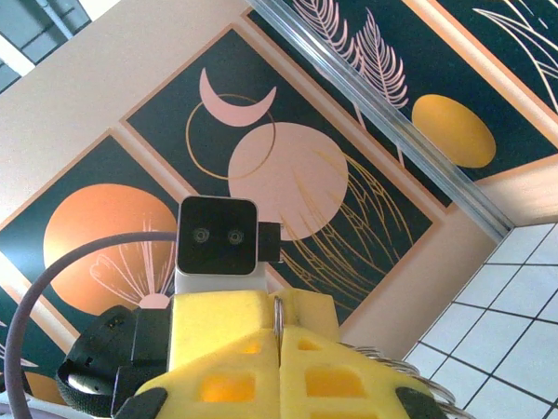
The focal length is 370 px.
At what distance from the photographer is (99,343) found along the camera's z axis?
0.222 metres

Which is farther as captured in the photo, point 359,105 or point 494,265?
point 359,105

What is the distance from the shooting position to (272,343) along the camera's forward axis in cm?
8.0

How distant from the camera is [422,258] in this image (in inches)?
30.42

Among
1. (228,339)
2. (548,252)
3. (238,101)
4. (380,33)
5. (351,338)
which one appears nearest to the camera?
(228,339)

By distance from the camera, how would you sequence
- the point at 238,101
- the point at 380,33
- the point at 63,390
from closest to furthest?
the point at 63,390 < the point at 380,33 < the point at 238,101

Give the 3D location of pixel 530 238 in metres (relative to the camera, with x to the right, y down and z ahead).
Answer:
(0.452, 0.053, 0.662)

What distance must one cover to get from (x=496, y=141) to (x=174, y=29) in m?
0.679

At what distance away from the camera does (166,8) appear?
79.3 centimetres

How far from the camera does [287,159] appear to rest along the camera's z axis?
0.781m

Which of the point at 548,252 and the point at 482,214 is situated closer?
the point at 548,252

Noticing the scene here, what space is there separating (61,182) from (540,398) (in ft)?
2.740

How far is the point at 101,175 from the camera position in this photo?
73.6 centimetres

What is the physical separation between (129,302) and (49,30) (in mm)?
2855

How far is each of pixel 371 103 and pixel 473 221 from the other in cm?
33.4

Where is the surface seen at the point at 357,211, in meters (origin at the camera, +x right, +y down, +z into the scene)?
(0.165, 0.005, 0.778)

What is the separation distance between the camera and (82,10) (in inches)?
103.77

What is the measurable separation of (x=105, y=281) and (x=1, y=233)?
22.4 cm

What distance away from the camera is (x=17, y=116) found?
729 mm

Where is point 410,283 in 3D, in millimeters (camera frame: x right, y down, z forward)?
(272, 153, 762)

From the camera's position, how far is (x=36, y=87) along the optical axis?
740 millimetres

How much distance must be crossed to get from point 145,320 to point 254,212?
77 mm

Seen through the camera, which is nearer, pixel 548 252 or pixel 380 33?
pixel 548 252
